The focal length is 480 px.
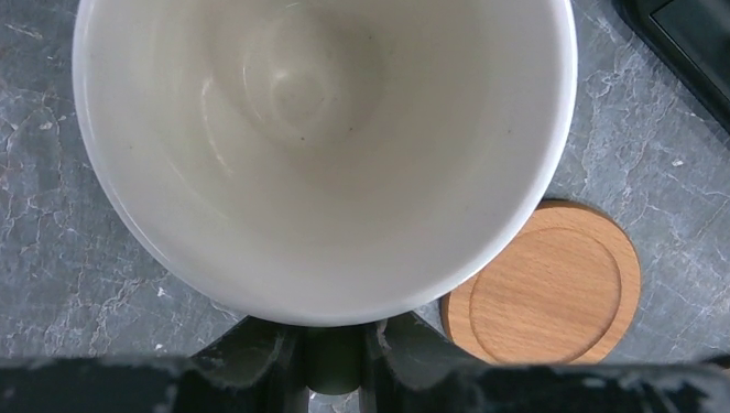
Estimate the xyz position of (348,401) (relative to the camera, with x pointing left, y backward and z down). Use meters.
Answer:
(0.008, -0.223, 0.092)

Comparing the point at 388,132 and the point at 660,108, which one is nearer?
the point at 388,132

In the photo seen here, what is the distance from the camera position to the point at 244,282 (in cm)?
8.4

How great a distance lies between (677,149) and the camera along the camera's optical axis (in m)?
0.21

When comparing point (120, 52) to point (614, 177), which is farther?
point (614, 177)

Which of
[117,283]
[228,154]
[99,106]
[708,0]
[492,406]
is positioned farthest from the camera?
[117,283]

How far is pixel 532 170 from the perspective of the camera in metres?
0.08

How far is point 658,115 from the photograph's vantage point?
0.673ft

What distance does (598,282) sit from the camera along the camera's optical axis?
0.710 feet

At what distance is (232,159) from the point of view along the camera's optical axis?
11.1 cm

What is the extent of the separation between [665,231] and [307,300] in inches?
7.82

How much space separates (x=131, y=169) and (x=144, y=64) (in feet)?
0.07

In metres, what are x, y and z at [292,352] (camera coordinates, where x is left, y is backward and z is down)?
(0.013, -0.081, 0.025)

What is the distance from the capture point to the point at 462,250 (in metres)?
0.09

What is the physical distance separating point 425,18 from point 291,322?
2.77 inches

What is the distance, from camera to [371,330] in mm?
92

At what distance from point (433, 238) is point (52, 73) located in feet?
0.52

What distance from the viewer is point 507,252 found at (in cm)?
20.6

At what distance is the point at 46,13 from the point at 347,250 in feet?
0.50

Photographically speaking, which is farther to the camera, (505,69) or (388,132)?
(388,132)

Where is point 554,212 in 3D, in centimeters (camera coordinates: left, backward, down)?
(-7.9, -20.3, 0.2)

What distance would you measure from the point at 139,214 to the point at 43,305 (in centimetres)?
15.5

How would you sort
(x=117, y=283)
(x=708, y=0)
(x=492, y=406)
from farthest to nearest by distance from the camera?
(x=117, y=283) > (x=708, y=0) > (x=492, y=406)
